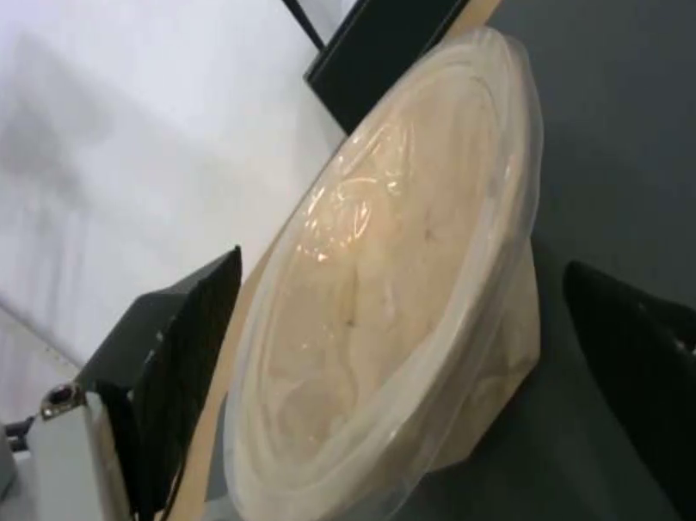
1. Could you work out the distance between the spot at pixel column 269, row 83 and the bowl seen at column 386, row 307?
50.3 cm
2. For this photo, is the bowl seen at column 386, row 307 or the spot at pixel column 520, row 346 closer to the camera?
the spot at pixel column 520, row 346
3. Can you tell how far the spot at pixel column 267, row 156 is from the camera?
65.6 cm
